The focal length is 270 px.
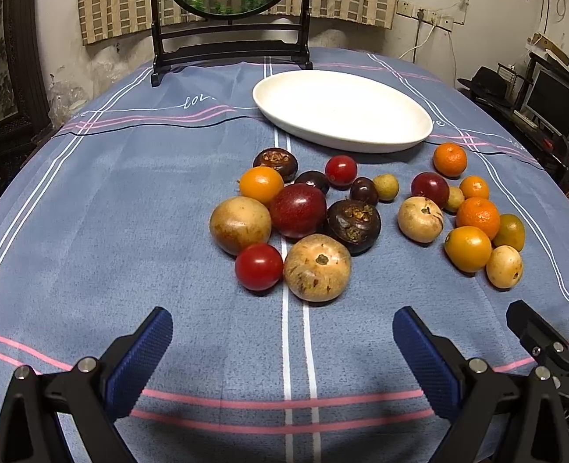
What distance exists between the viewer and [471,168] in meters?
0.302

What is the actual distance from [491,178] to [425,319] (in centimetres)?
27.5

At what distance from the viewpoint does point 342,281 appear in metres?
0.162

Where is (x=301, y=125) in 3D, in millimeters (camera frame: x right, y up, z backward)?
(18, 110, -266)

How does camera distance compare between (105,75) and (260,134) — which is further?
(105,75)

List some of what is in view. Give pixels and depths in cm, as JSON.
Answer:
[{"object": "pale brown fruit", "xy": [318, 267], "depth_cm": 15.9}, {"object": "red tomato", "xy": [258, 267], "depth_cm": 16.1}, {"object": "dark mangosteen", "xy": [354, 226], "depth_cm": 19.2}]

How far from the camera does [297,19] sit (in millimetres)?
935

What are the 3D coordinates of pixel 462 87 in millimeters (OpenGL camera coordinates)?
(1023, 823, -1128)

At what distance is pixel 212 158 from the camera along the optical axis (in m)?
0.276

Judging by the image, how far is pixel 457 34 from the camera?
0.911 metres

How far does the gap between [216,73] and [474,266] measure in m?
0.547

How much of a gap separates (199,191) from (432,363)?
0.226m

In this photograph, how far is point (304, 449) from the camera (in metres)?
0.100

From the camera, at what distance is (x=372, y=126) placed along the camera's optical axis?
339 millimetres

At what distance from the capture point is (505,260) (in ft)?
0.543

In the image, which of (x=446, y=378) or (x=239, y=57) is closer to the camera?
(x=446, y=378)

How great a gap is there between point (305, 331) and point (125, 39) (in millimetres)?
1451

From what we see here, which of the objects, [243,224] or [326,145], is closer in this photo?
[243,224]
